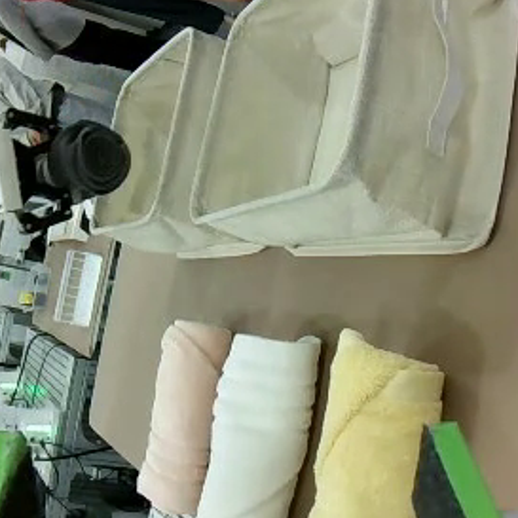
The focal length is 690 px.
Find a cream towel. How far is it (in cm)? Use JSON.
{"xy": [192, 348], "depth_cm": 72.7}
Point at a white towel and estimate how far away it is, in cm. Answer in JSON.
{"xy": [268, 380], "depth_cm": 57.3}
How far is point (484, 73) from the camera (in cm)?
46.5
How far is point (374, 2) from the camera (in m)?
0.411
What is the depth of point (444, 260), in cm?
49.4
